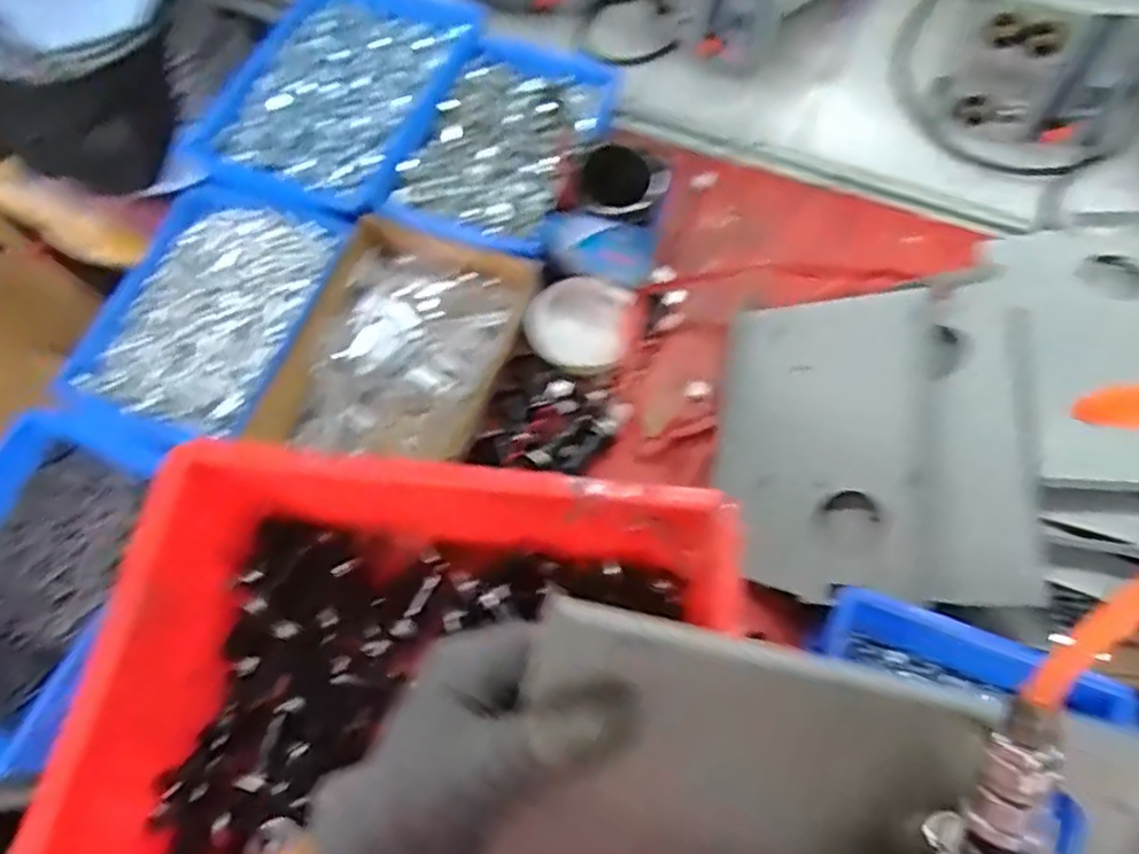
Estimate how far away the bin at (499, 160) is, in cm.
79.0
